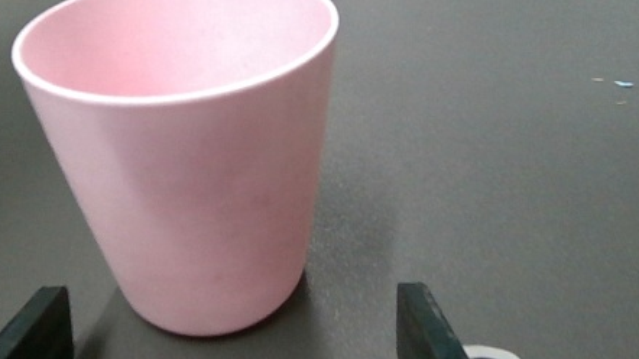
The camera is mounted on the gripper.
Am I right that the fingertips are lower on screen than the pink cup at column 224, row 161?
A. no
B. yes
B. yes
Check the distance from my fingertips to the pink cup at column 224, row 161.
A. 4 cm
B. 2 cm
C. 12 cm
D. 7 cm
D. 7 cm
